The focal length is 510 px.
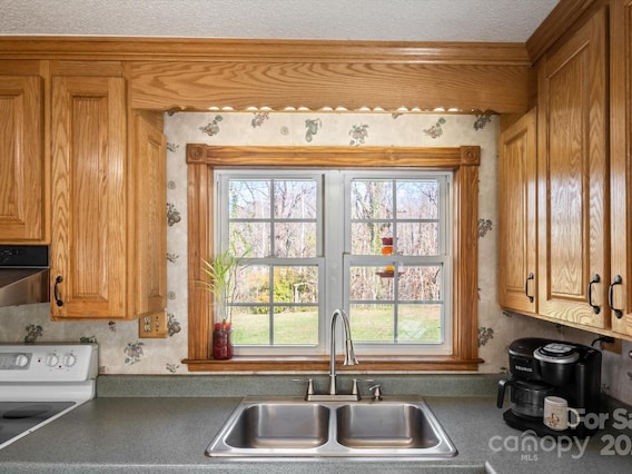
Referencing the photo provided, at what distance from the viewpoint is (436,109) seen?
2025 mm

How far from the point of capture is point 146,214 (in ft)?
6.81

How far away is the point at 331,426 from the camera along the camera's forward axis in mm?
1935

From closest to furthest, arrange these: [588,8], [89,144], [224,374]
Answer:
[588,8], [89,144], [224,374]

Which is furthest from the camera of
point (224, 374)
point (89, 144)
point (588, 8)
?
point (224, 374)

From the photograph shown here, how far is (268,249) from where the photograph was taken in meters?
2.46

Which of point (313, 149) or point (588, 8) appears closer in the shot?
point (588, 8)

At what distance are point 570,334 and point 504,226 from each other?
565 mm

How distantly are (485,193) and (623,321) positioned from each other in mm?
1097

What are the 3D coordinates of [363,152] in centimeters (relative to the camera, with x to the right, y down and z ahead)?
(22, -39, 232)

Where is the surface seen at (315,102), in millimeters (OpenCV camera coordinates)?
(-2, -528, 1997)

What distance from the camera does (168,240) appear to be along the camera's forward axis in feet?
7.71

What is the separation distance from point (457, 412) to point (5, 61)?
2.26 m

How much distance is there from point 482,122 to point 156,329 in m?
1.77

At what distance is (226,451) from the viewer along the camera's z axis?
5.43ft

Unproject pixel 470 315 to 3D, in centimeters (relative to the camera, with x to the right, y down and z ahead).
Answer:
(70, 36, 230)

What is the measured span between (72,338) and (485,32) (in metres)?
2.17

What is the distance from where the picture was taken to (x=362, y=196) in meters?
2.44

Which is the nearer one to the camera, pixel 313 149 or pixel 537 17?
pixel 537 17

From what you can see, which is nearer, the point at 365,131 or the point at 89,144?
the point at 89,144

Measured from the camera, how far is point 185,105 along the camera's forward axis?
2.00 meters

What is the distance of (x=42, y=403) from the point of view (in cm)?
220

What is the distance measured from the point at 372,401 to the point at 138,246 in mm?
1166
